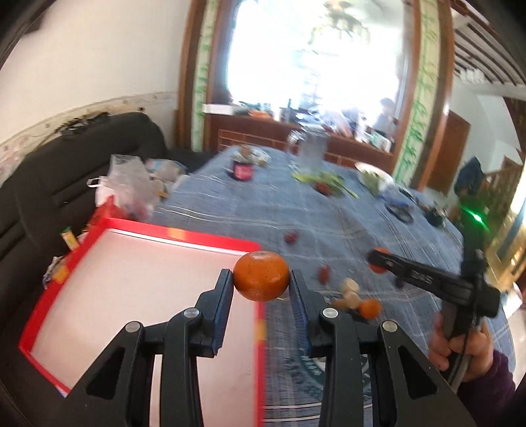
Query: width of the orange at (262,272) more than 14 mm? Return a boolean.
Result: True
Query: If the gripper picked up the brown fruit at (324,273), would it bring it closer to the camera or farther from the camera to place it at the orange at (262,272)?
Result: closer
